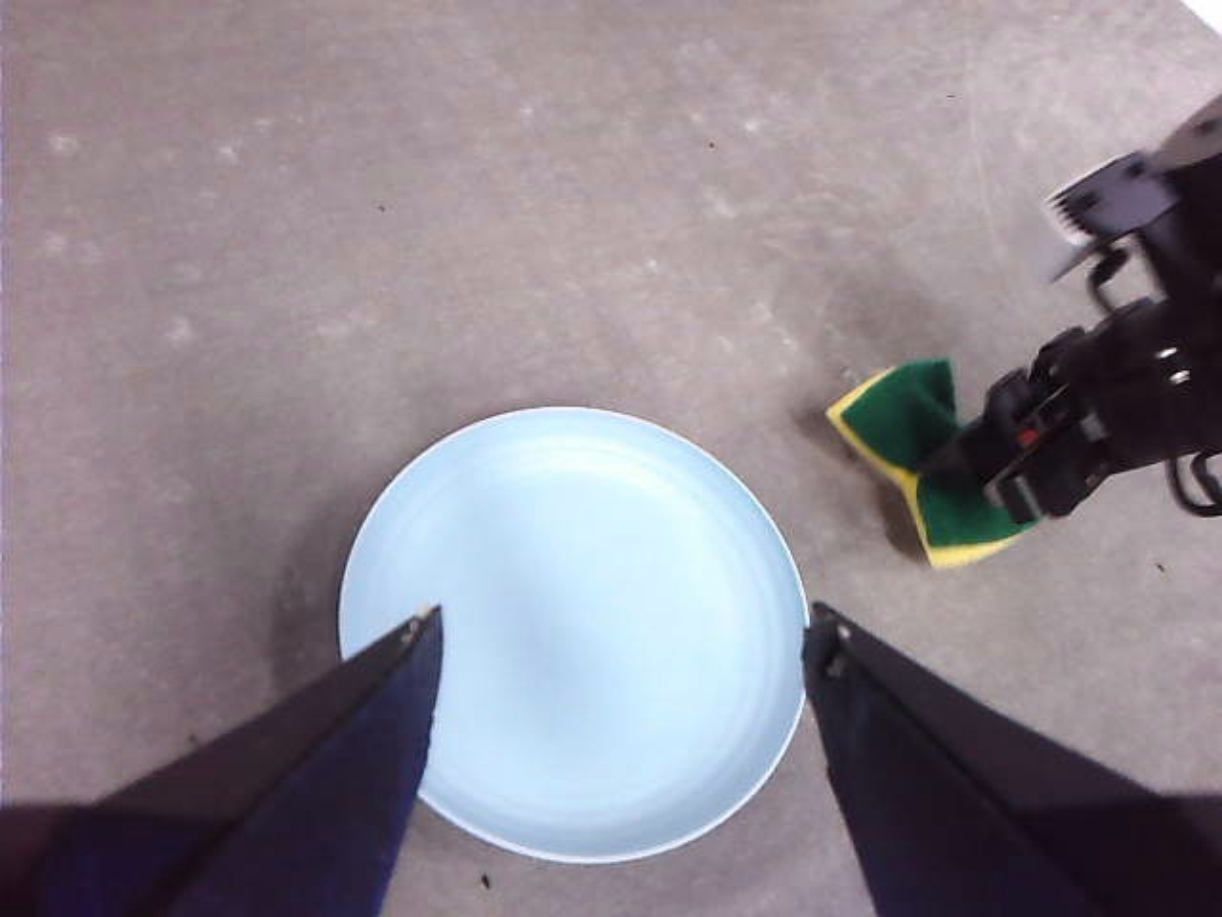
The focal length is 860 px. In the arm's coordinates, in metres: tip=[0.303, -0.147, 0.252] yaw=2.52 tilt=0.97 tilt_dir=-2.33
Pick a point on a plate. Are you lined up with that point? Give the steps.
Plate: at (613, 583)
Where the gripper would land if it went straight down: (501, 890)
Error right in the image ≈ 0.040 m
Error up in the image ≈ 0.127 m
Image right, in the arm's axes = (cos(yaw), sin(yaw)) = (cos(2.52), sin(2.52)) = (-0.813, 0.582)
Image up, in the arm's axes = (-sin(yaw), cos(yaw)) = (-0.582, -0.813)
Move = error right · image right + error up · image up = 0.040 · (-0.813, 0.582) + 0.127 · (-0.582, -0.813) = (-0.106, -0.080) m
Target = tip + move = (0.303, -0.147) + (-0.106, -0.080) = (0.197, -0.227) m
Distance to move = √((-0.106)² + (-0.080)²) = 0.133 m
Lined up (within 0.02 m)? 0.133 ≥ 0.02, so no
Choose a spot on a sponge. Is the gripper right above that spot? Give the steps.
Sponge: at (898, 419)
Where the gripper would land if it went straight down: (501, 890)
Error right in the image ≈ 0.184 m
Error up in the image ≈ 0.220 m
Image right, in the arm's axes = (cos(yaw), sin(yaw)) = (cos(2.52), sin(2.52)) = (-0.813, 0.582)
Image up, in the arm's axes = (-sin(yaw), cos(yaw)) = (-0.582, -0.813)
Move = error right · image right + error up · image up = 0.184 · (-0.813, 0.582) + 0.220 · (-0.582, -0.813) = (-0.278, -0.072) m
Target = tip + move = (0.303, -0.147) + (-0.278, -0.072) = (0.025, -0.219) m
Distance to move = √((-0.278)² + (-0.072)²) = 0.287 m
Lined up (within 0.02 m)? 0.287 ≥ 0.02, so no
